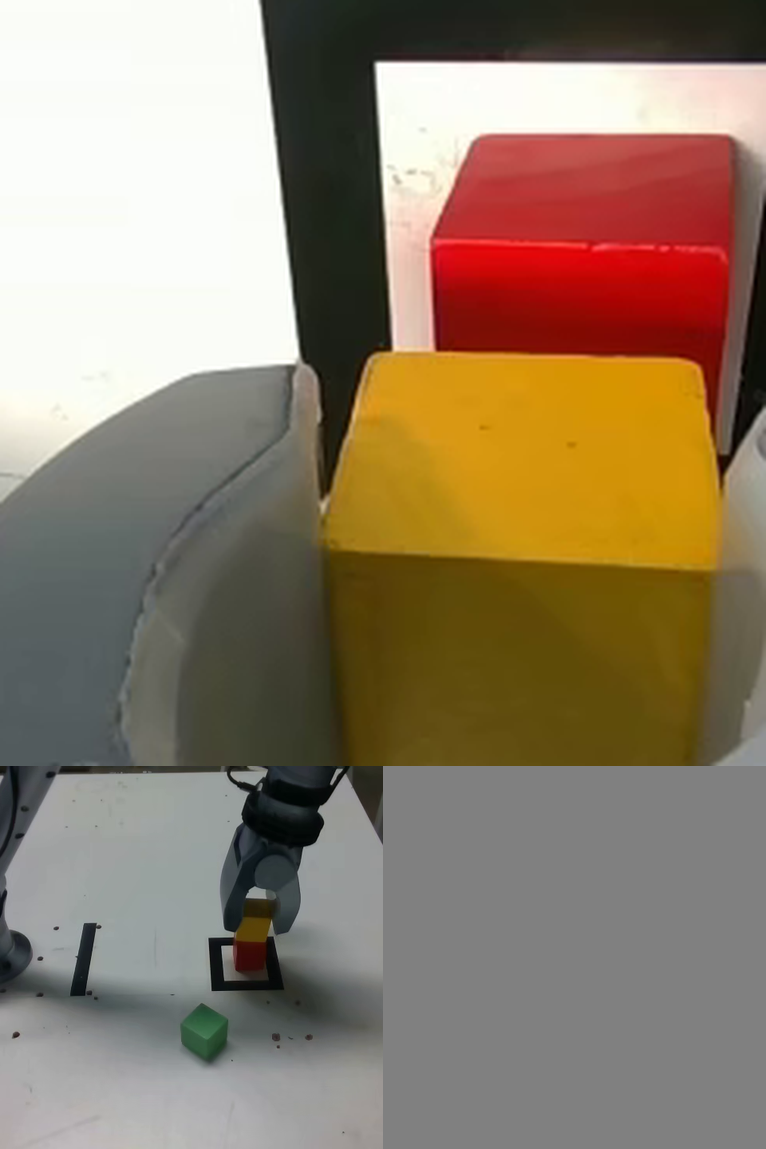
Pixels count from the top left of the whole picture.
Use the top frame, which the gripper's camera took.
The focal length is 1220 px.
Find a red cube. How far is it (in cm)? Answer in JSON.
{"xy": [587, 275], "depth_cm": 16.1}
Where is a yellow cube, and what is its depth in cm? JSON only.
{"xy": [521, 571], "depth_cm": 11.6}
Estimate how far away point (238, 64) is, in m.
0.20
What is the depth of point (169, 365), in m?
0.24
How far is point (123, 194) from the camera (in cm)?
21.9
